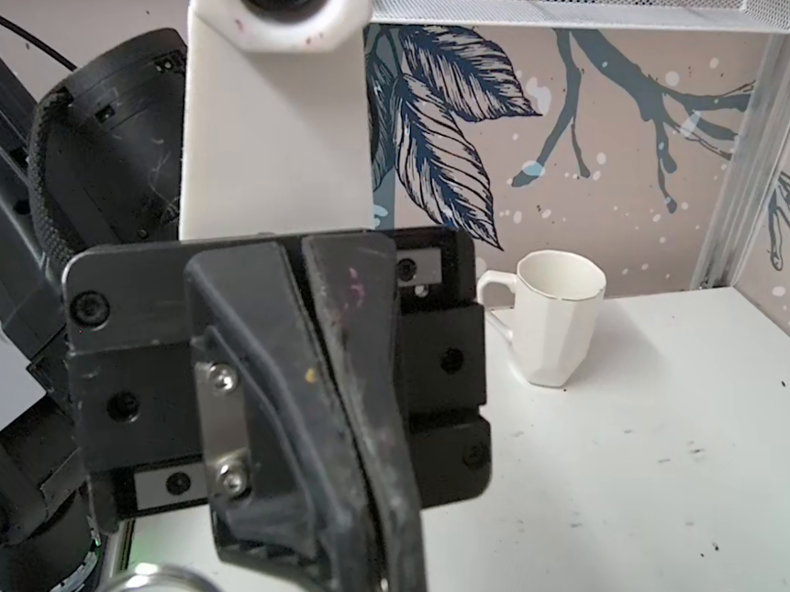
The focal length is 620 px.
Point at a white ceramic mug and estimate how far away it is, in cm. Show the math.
Position in the image: (555, 281)
Edge pixels: (523, 258), (583, 359)
Span in pixels = √((583 - 523)² + (359 - 258)²) = 117 px
Actual span ≈ 10.9 cm
Distance from the camera = focal length · actual span / span in pixels = 620 · 10.9 / 117 = 57.8 cm
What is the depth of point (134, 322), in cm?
13.3
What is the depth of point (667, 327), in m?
0.727
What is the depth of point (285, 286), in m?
0.121
